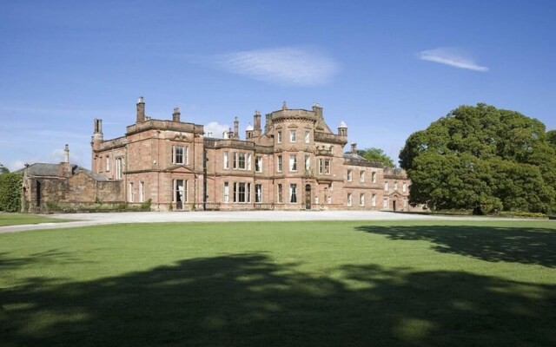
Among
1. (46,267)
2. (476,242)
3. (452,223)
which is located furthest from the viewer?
(452,223)

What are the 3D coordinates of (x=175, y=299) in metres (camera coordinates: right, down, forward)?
(-1.47, 1.83, 7.29)

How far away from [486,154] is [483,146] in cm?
94

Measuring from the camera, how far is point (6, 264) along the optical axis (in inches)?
434

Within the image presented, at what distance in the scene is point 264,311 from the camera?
659 cm

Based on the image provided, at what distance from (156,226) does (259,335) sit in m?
19.6

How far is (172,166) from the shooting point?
49.6 metres

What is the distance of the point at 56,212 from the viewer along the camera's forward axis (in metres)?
42.0

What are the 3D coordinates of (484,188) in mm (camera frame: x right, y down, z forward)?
(18938, 1395, 46312)

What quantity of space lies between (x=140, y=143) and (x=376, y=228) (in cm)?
3354

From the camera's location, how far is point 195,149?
51844 mm

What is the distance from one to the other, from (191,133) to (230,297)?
4531 centimetres

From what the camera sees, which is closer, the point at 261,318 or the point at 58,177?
the point at 261,318

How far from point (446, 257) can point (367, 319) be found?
7.02 meters

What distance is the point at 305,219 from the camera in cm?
3422

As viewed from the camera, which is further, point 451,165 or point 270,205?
point 270,205

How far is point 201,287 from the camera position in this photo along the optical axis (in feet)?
27.0

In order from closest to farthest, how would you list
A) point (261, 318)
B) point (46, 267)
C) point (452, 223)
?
point (261, 318) → point (46, 267) → point (452, 223)

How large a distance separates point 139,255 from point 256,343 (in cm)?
805

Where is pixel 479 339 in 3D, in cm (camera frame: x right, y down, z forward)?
(214, 177, 538)

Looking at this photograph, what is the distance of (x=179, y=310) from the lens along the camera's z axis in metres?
6.57

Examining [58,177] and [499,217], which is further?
[58,177]

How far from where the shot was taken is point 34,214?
137ft
